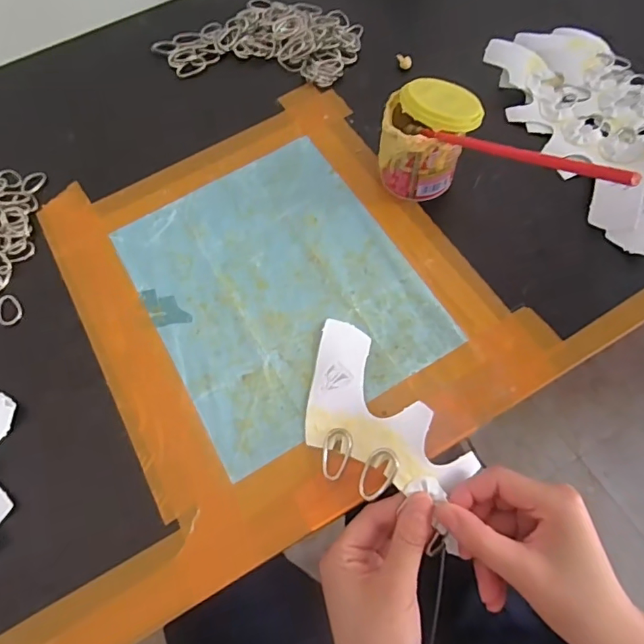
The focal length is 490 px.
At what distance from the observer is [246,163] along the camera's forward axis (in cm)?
45.8

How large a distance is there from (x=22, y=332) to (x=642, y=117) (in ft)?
1.871

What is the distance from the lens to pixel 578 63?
46.0cm

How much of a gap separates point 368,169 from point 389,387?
20.6cm

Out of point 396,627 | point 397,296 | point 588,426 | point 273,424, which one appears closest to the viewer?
point 396,627

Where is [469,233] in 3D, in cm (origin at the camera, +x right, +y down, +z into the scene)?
(13.0, -7.9, 43.0)

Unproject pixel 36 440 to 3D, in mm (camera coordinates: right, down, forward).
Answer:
(-213, 87, 365)

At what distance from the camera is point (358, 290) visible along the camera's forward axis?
396 millimetres

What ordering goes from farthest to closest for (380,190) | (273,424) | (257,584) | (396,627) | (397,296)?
1. (257,584)
2. (380,190)
3. (397,296)
4. (273,424)
5. (396,627)

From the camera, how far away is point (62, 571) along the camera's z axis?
330 millimetres

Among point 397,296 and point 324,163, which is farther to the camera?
point 324,163

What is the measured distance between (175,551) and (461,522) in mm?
183

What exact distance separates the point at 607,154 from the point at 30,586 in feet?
1.814

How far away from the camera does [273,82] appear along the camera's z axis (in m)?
0.500

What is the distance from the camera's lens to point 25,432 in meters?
0.368

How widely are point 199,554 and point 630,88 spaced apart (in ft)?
1.756

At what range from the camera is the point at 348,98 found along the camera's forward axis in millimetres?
486

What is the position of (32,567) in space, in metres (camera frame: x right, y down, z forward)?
(-0.192, 0.162, 0.331)

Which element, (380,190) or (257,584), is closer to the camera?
(380,190)

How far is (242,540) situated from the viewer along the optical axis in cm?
32.7

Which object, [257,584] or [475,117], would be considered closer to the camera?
[475,117]

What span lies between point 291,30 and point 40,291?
1.223 ft

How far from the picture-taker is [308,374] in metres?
0.369
